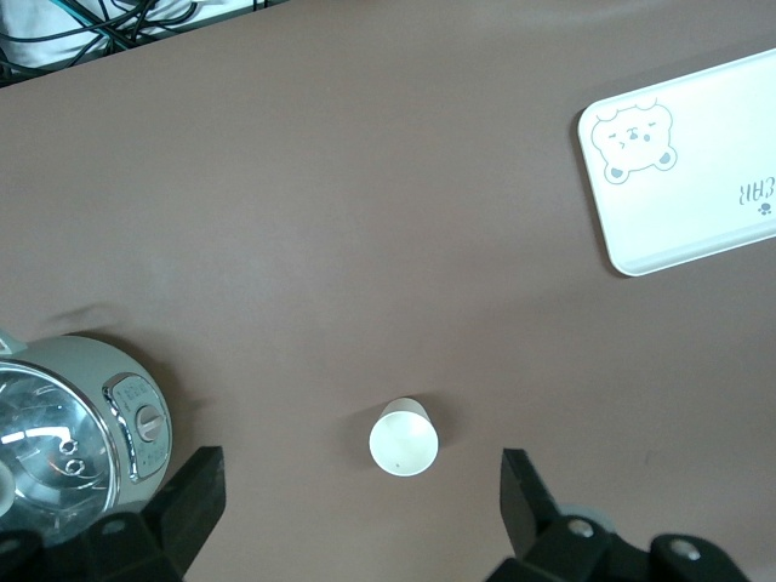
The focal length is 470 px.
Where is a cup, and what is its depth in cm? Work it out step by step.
Pixel: (404, 438)
Edges: (371, 454), (432, 424)
Apparent size = √((432 − 371)² + (454 − 424)²) = 68 px
Actual size ≈ 7.8 cm
Depth = focal length × actual size ÷ apparent size = 470 × 7.8 ÷ 68 = 53.9 cm
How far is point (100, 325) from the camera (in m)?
0.605
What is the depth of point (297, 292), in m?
0.600
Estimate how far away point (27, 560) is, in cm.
9.6
